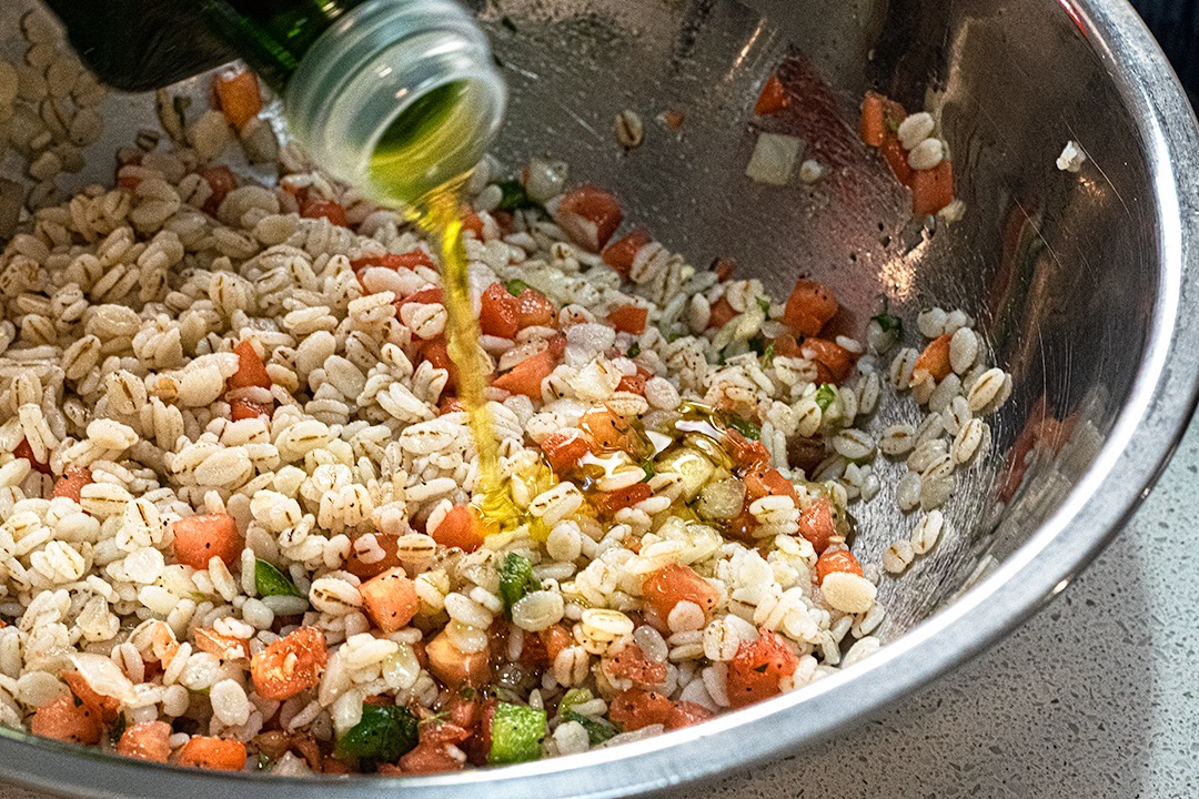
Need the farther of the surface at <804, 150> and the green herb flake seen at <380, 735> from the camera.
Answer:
the surface at <804, 150>
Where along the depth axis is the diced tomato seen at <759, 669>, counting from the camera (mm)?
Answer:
314 mm
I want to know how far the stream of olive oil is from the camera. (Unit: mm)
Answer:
324 mm
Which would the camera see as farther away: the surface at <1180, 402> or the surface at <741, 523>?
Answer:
the surface at <741, 523>
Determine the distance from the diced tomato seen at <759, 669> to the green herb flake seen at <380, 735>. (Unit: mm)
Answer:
62 mm
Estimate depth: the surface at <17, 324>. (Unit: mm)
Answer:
373 mm
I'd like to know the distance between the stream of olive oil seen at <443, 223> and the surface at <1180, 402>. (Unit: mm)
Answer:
122 mm
